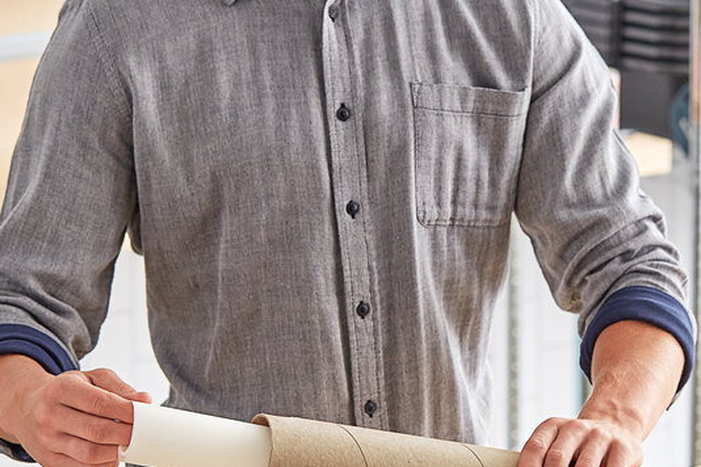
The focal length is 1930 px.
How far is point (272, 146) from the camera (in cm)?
191.3
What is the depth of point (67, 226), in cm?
191.3
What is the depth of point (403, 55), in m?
1.95
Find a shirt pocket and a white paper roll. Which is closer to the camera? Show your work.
Shirt pocket: at (466, 152), depth ≈ 199.3 cm
White paper roll: at (198, 445), depth ≈ 164.9 cm
Comparison: 164.9 < 199.3
Answer: white paper roll
